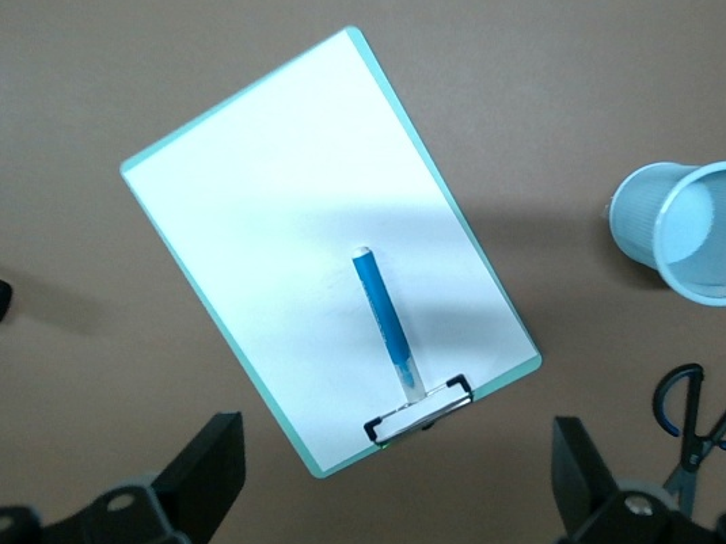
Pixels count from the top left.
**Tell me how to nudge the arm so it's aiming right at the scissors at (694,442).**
Shift 22.8 cm to the right and 14.2 cm down.

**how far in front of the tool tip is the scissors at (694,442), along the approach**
25.5 cm more.

